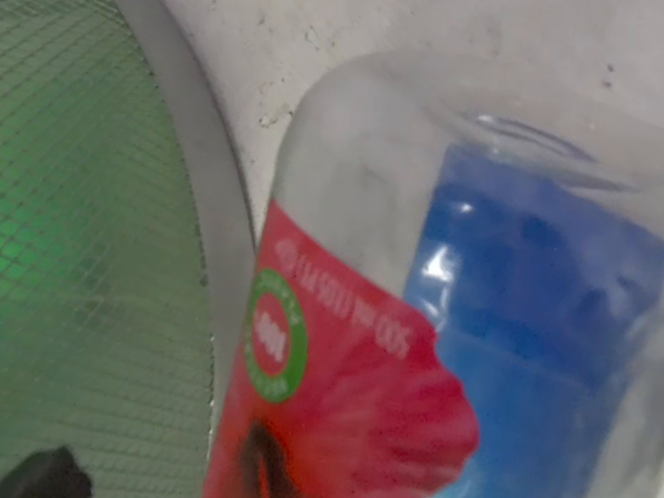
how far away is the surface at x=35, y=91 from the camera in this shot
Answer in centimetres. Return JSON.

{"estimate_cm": 14.7}

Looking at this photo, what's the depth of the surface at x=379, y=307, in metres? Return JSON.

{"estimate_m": 0.087}

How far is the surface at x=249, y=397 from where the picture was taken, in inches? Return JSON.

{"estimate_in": 4.1}

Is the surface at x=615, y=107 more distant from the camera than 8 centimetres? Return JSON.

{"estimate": true}

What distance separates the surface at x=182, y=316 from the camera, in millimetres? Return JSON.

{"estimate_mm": 173}

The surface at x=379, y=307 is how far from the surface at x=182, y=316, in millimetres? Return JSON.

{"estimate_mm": 95}

